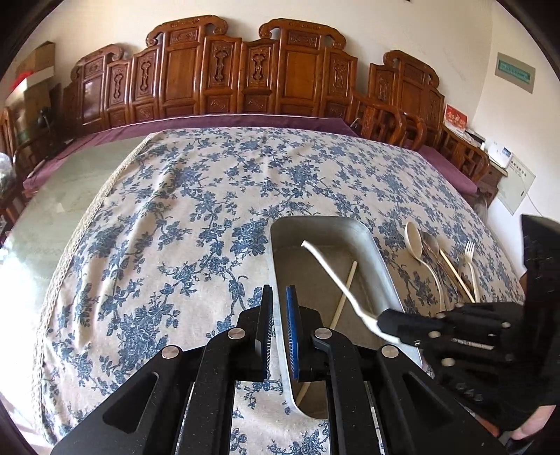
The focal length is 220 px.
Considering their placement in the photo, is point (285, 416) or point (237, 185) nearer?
point (285, 416)

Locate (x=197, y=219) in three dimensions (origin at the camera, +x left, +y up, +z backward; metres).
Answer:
(0.122, 0.027, -0.305)

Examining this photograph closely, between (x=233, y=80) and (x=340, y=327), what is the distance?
4.227ft

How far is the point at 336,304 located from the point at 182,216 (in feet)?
0.827

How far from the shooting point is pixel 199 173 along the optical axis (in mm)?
390

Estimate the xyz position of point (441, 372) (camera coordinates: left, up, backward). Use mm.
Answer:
(-90, -75, -76)

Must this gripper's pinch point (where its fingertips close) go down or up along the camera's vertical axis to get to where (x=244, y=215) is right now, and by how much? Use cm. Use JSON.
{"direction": "up", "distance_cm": 6.9}

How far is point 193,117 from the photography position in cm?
98.9

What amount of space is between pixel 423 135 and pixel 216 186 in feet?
2.916

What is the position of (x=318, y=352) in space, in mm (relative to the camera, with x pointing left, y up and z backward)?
(-15, -44, -74)

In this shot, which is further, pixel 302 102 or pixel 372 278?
pixel 302 102

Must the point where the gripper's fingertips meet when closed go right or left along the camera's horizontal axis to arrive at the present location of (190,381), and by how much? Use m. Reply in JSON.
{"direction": "left", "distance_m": 0.033}

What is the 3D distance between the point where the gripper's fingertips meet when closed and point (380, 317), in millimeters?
83

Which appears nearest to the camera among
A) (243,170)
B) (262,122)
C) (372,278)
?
(372,278)

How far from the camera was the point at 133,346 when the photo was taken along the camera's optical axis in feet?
0.553

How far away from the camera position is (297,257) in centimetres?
27.5

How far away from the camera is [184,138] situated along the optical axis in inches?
20.11

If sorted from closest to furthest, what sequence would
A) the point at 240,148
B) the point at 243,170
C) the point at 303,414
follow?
1. the point at 303,414
2. the point at 243,170
3. the point at 240,148

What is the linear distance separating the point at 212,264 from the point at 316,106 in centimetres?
121.9

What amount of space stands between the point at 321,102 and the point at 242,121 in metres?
0.512

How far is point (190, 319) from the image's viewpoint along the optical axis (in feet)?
0.670

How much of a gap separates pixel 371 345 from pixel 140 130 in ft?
4.226

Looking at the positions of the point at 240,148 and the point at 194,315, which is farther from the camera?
the point at 240,148

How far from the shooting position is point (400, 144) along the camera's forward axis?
0.750 meters

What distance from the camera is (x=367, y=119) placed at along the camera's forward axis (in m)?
0.924

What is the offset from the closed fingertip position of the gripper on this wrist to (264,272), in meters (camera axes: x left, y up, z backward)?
(0.018, -0.006, -0.126)

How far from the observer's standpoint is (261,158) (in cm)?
45.2
